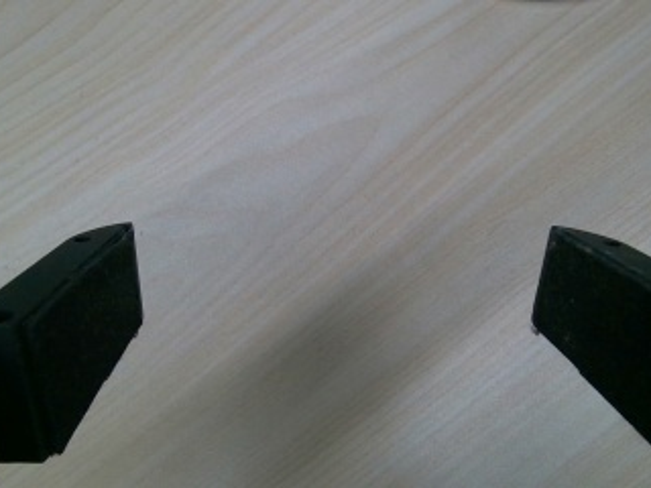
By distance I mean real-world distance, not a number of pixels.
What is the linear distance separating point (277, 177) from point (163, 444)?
0.10m

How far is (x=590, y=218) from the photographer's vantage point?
0.523ft

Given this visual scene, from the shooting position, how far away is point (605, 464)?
0.14 m

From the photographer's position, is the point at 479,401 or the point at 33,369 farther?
the point at 479,401

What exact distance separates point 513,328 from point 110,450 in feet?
0.47

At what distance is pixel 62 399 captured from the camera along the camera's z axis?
69 mm

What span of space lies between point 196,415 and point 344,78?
134 millimetres

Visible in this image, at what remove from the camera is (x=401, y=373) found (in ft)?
0.49

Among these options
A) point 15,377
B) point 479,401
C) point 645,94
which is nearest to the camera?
point 15,377

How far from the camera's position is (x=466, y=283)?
155mm

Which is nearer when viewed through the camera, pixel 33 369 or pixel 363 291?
pixel 33 369

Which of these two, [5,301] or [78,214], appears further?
[78,214]

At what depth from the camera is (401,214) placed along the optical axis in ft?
0.52

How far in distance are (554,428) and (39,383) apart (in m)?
0.15

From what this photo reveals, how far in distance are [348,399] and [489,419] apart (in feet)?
0.15

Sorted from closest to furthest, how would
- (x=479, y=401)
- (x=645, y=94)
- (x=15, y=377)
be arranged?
(x=15, y=377) < (x=479, y=401) < (x=645, y=94)

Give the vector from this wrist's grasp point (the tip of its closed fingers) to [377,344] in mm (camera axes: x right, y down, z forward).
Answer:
(12, 32, 39)

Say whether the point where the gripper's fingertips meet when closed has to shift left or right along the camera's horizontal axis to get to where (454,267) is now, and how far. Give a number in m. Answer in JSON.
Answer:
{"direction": "right", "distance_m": 0.040}

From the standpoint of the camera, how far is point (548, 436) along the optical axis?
0.477 ft

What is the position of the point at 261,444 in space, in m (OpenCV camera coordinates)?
(-0.021, 0.066, 0.145)

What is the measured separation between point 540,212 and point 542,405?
6.6 cm

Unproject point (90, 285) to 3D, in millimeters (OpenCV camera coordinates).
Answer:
(-42, 7, 77)

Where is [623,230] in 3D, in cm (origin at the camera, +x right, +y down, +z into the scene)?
(10.5, -0.5, 15.9)

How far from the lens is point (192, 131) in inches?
6.54

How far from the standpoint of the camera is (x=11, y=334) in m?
0.06

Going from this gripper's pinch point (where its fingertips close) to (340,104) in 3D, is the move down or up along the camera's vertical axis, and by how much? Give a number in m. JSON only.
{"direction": "up", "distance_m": 0.055}

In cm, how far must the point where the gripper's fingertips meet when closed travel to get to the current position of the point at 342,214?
5.0
